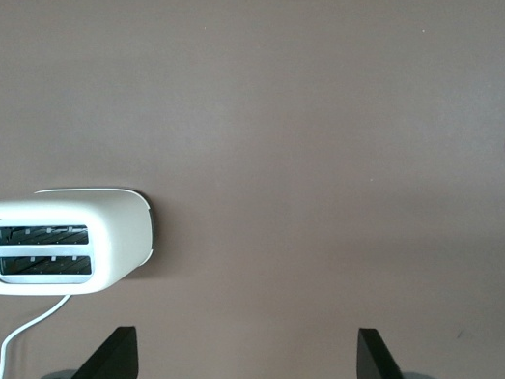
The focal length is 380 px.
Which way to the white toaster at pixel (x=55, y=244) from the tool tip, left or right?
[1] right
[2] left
[2] left

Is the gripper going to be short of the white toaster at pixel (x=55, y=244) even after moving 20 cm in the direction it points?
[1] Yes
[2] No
[1] Yes

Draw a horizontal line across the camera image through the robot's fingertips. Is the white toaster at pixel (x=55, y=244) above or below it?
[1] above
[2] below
[1] above

